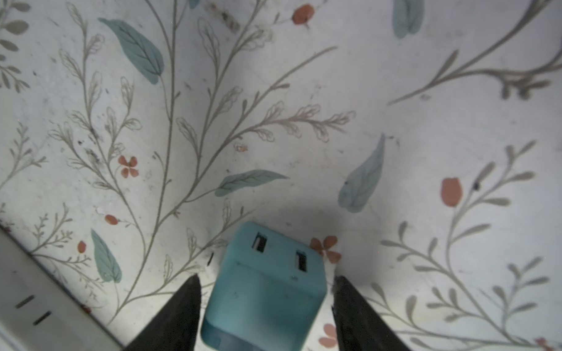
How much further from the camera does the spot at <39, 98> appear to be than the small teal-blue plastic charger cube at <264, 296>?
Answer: Around 2.1 cm
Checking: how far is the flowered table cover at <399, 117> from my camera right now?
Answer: Around 8.0 cm
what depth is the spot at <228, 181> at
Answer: Around 9.4 cm
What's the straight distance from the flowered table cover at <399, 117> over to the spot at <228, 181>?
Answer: Around 7.4 cm
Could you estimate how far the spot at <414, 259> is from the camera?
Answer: Around 9.3 cm
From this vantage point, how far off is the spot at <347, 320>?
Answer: Around 8.7 cm
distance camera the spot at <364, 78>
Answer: Around 7.8 cm
